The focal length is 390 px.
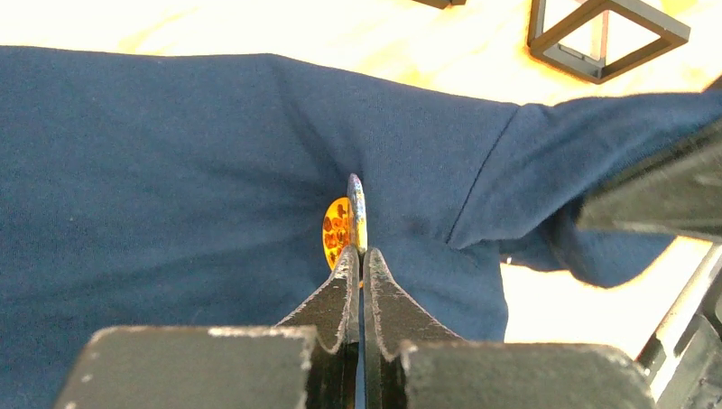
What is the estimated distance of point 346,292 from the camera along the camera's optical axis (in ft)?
0.321

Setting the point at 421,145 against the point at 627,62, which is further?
the point at 627,62

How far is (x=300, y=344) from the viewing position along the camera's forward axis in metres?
0.034

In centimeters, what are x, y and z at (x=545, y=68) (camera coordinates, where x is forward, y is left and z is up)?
(30.0, -14.3, 10.6)

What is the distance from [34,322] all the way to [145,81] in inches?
4.83

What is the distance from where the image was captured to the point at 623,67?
289mm

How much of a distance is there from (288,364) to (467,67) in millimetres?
281

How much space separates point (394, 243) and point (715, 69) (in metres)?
0.399

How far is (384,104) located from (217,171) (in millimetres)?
93

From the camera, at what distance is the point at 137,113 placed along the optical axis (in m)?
0.197

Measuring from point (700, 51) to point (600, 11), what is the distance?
21.3 centimetres

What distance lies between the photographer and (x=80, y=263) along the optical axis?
0.584 ft

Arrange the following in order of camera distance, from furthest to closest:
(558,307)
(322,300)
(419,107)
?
(558,307)
(419,107)
(322,300)

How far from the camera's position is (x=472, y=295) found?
0.214 metres

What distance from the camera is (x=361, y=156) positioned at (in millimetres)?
169

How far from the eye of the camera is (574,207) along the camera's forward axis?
0.143 metres

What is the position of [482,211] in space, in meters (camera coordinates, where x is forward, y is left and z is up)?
(0.153, -0.048, -0.003)

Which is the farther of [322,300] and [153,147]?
[153,147]

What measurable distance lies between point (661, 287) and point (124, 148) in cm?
38.0

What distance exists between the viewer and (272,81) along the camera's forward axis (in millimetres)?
203

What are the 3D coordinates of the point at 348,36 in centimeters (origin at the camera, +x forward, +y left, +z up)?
(25.3, 0.8, 10.9)

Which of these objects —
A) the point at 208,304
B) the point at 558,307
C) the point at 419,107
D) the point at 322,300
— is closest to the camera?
the point at 322,300

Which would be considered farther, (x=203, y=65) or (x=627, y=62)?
(x=627, y=62)
